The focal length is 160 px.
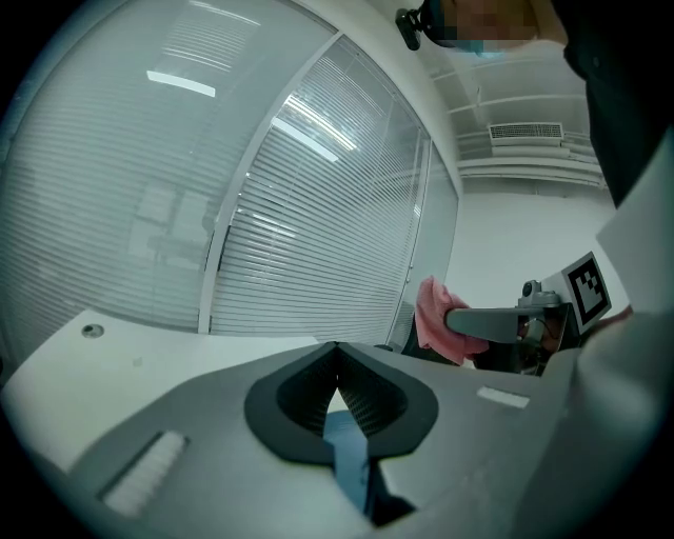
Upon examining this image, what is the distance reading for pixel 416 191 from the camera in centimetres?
110.3

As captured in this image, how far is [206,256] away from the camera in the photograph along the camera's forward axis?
38.2 cm

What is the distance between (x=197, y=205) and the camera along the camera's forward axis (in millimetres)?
343

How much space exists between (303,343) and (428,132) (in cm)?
190.8

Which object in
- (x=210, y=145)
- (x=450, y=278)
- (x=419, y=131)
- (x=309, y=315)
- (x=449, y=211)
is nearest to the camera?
(x=210, y=145)

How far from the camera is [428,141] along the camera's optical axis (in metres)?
1.154

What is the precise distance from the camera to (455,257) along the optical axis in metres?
1.926

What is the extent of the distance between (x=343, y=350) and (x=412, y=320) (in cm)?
151.8

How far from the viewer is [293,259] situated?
56.6 centimetres

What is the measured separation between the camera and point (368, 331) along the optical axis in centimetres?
95.1

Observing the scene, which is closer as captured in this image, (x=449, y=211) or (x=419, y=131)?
(x=419, y=131)

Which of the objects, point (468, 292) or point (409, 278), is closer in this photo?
point (409, 278)

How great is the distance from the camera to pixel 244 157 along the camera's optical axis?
384 mm

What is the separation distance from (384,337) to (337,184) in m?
1.069

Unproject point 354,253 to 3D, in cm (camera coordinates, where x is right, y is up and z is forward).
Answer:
(8.5, 6.3, 76.2)

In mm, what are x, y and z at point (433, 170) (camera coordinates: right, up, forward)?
(930, 929, 1254)

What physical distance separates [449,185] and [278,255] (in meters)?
2.164
